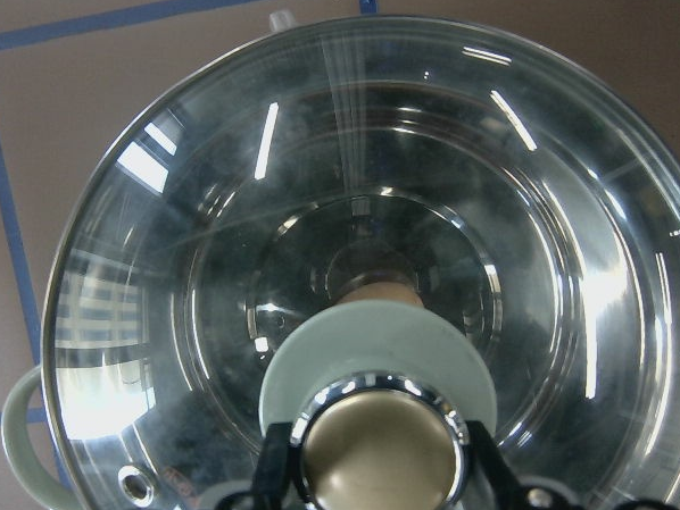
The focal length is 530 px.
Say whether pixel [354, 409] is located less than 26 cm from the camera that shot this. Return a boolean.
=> True
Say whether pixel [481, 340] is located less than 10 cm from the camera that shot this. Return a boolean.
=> False
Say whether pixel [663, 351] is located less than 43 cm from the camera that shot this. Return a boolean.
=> True
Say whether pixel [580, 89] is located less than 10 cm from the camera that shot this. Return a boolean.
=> False
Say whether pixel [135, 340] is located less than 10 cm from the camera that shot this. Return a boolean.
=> False
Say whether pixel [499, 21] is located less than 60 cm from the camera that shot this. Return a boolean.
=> True
